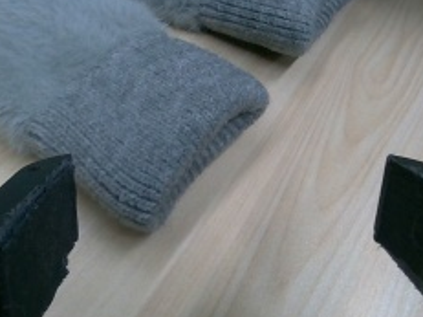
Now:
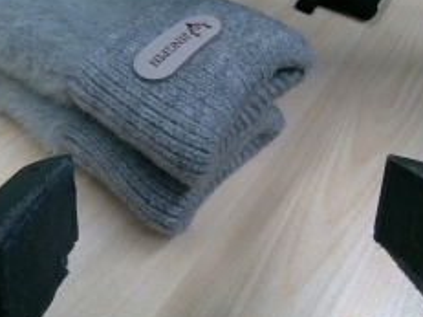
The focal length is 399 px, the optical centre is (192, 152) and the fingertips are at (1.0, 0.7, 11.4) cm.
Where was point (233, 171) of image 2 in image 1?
[215, 157]
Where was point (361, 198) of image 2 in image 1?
[354, 181]
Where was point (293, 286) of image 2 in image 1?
[283, 280]
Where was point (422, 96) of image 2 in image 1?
[416, 69]
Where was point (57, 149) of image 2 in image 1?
[22, 146]
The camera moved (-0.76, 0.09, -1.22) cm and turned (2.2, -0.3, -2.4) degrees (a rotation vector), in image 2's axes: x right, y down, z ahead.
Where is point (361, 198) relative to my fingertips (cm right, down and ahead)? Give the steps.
Match in image 1: (354, 181)
Lens distortion: small
Without the rotation = (354, 181) rotated by (-2.2, 0.3, 2.4) degrees = (355, 203)
Shift in x = 355 - 361 = -6 px, too small to triangulate
Estimated depth: about 18.9 cm
Right of the camera = (x - centre x) * depth / focal length = (361 - 192) * 18.9 / 399 = 8.0 cm
Down from the camera = (y - centre y) * depth / focal length = (198 - 152) * 18.9 / 399 = 2.2 cm
From the fingertips = (right, down, depth) - fingertips = (8.0, 2.2, 18.9) - (1.0, 0.7, 11.4) = (7.0, 1.5, 7.5) cm
If I closed now, would that point be between the fingertips? no
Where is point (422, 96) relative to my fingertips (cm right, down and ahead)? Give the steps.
Match in image 1: (416, 69)
Lens distortion: small
Without the rotation = (416, 69) rotated by (-2.2, 0.3, 2.4) degrees = (420, 94)
Shift in x = 420 - 422 = -2 px, too small to triangulate
Estimated depth: about 24.3 cm
Right of the camera = (x - centre x) * depth / focal length = (422 - 192) * 24.3 / 399 = 14.0 cm
Down from the camera = (y - centre y) * depth / focal length = (96 - 152) * 24.3 / 399 = -3.4 cm
From the fingertips = (right, down, depth) - fingertips = (14.0, -3.4, 24.3) - (1.0, 0.7, 11.4) = (13.0, -4.1, 12.9) cm
If I closed now, would that point be between the fingertips? no
